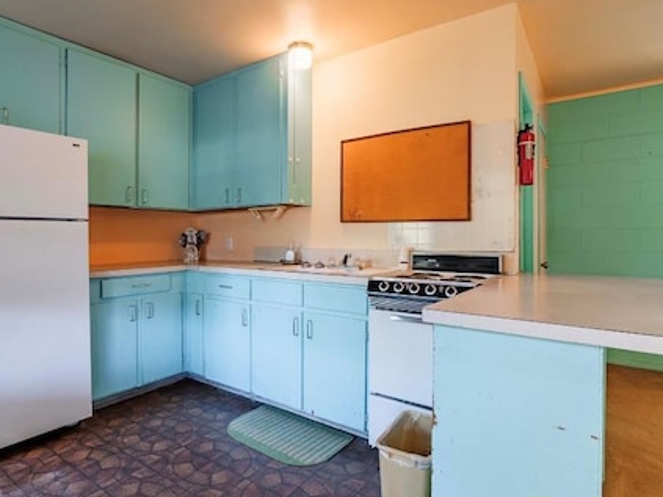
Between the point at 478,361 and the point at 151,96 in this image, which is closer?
the point at 478,361

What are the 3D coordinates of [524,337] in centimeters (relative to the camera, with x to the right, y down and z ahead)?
(50, 24, 117)

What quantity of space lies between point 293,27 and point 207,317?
6.91 ft

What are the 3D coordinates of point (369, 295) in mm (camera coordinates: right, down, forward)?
(190, 262, 2328)

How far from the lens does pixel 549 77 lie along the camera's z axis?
3781 mm

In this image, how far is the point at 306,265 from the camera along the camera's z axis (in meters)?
3.20

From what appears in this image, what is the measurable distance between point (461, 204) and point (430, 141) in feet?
1.49

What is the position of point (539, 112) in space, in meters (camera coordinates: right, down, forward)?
(1.71, -1.15, 3.76)

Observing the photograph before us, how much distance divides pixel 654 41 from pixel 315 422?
3457 millimetres

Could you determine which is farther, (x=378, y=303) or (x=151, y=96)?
(x=151, y=96)

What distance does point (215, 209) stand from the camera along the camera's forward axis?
3.49 meters

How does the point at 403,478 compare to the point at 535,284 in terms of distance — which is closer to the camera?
the point at 403,478

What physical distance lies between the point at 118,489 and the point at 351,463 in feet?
3.79

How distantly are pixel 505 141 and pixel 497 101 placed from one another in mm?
247

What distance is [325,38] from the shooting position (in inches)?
111

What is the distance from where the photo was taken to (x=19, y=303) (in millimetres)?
2003

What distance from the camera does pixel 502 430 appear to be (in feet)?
3.94

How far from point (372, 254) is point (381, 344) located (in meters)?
0.88

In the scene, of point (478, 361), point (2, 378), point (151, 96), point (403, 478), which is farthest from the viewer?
point (151, 96)

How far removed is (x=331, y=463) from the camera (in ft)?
7.12

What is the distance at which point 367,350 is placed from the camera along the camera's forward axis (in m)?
2.36

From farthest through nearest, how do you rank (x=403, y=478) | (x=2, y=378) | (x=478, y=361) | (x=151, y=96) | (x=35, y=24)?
(x=151, y=96) → (x=35, y=24) → (x=2, y=378) → (x=403, y=478) → (x=478, y=361)

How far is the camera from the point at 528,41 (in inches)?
120
